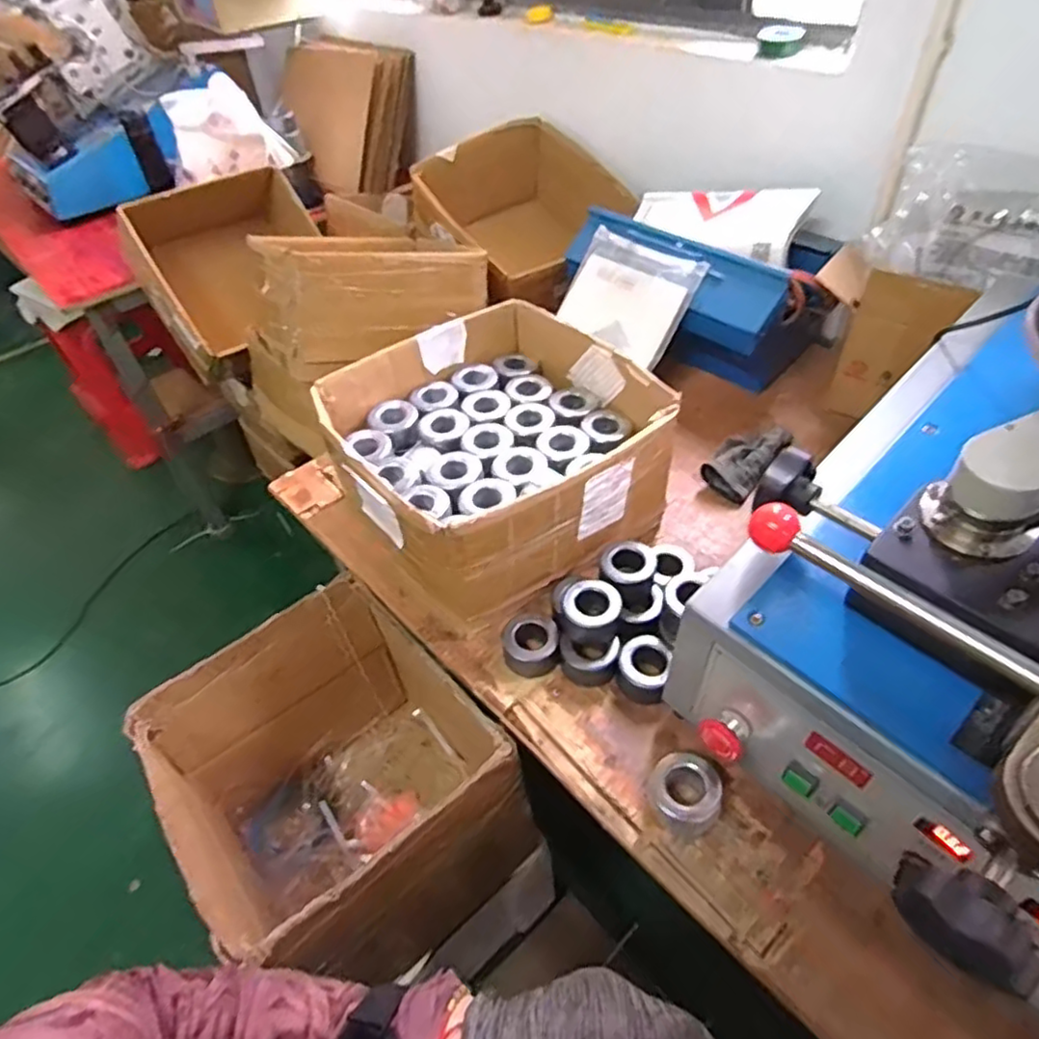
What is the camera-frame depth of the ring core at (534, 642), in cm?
70.9
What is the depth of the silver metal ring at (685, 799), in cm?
59.8
